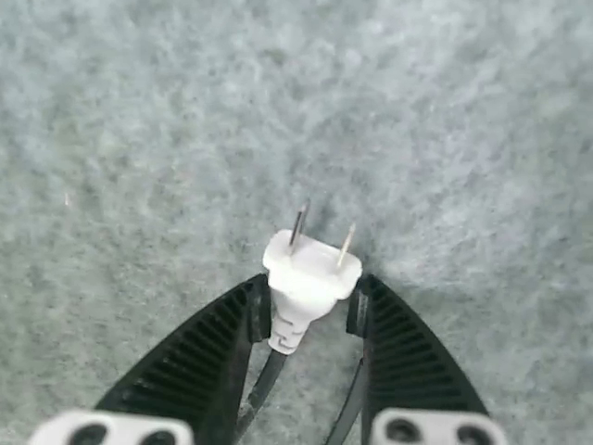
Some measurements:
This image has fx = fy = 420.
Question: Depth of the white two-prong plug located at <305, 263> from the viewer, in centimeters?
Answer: 11.0 cm

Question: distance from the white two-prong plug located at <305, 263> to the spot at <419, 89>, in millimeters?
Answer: 51 mm

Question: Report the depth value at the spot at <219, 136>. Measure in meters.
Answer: 0.103 m

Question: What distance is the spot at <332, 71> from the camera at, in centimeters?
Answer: 9.3 cm

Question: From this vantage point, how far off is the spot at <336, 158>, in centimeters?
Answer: 10.2 cm

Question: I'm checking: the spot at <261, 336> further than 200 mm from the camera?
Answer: no

